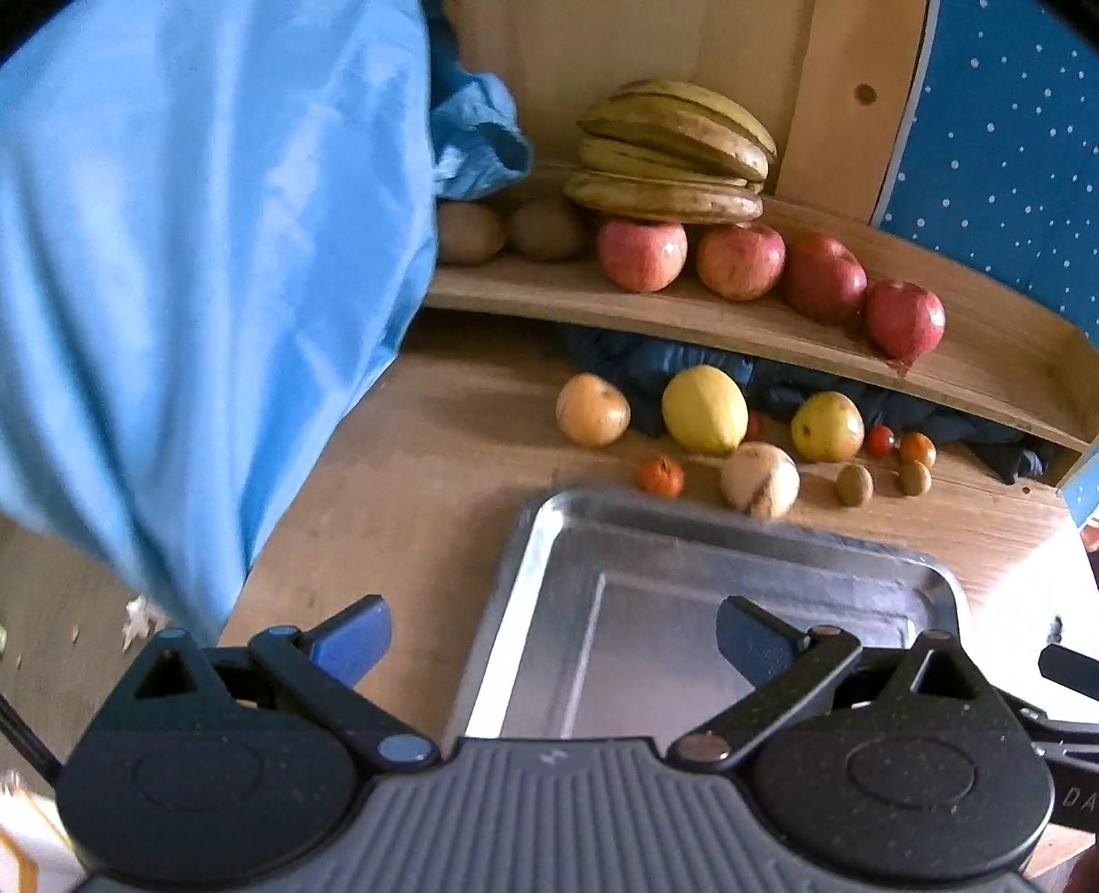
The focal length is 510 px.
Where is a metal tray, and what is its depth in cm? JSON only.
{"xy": [593, 640], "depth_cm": 25.3}
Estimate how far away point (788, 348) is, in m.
0.317
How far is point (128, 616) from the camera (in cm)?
92.7
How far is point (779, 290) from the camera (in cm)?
35.3
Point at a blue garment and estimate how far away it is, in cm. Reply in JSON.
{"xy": [219, 181], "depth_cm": 15.9}
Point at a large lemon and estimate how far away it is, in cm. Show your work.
Pixel: (704, 404)
Endpoints: (704, 365), (704, 453)
Apparent size = 453 - 365 = 88 px
Actual size ≈ 5.7 cm
Depth = focal length · actual size / apparent size = 510 · 5.7 / 88 = 33.0 cm
